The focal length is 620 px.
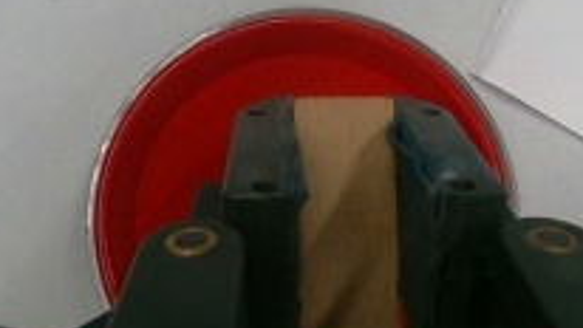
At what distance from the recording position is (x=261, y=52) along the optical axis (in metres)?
0.12

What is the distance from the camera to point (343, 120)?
99 mm

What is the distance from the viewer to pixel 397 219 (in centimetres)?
9.7

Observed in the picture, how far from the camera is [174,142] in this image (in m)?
0.12

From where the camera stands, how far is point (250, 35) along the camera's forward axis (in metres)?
0.12

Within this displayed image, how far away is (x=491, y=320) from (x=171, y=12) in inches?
3.66

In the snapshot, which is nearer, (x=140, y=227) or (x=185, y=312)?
(x=185, y=312)

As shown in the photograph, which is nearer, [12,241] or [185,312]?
[185,312]

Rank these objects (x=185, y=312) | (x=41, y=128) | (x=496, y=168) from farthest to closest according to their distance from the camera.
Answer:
(x=41, y=128) → (x=496, y=168) → (x=185, y=312)

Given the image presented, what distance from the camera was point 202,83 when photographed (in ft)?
0.39

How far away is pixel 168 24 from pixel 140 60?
0.033 feet

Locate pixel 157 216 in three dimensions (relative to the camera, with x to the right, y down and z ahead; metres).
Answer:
(-0.025, 0.010, 0.115)

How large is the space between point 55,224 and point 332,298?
0.07 metres

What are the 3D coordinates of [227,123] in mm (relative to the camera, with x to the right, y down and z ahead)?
(-12, -8, 118)

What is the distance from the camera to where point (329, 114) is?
0.326ft

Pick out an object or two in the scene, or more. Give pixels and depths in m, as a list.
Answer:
- red dish (176, 168): 0.117 m
- wooden block (349, 221): 0.098 m

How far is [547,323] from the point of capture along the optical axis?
0.06 metres
